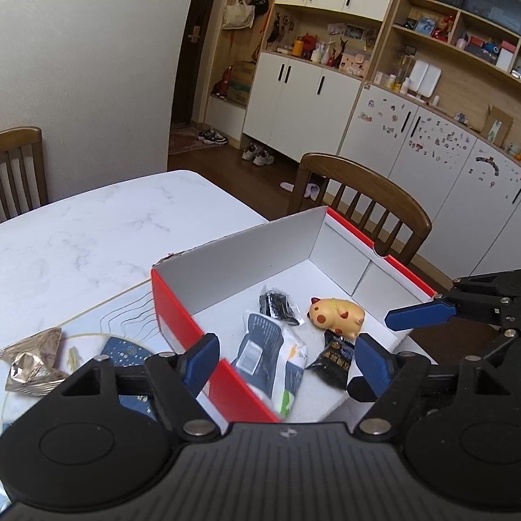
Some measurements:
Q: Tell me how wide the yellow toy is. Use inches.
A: Measured across, the yellow toy comes to 1.7 inches.
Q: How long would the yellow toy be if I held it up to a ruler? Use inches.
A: The maximum extent of the yellow toy is roughly 2.8 inches.
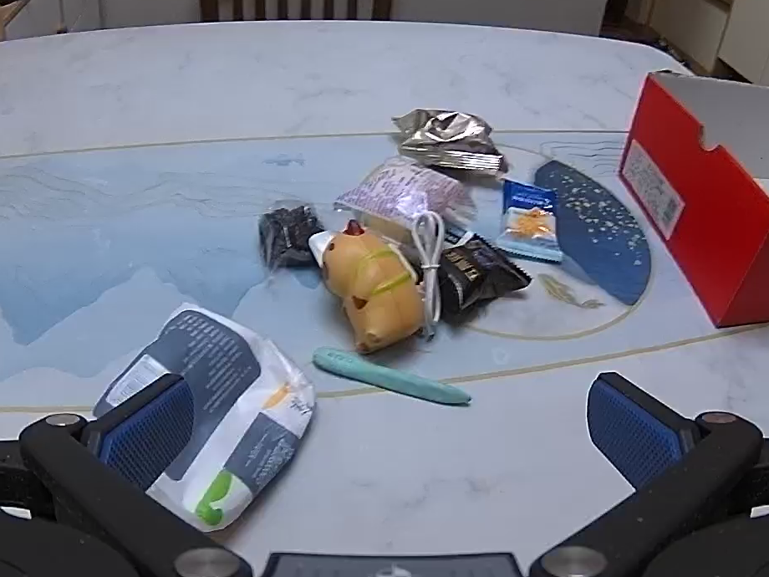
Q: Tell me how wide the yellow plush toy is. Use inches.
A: Measured across, the yellow plush toy comes to 1.8 inches.
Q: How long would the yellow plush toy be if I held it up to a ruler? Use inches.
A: The maximum extent of the yellow plush toy is roughly 2.9 inches.
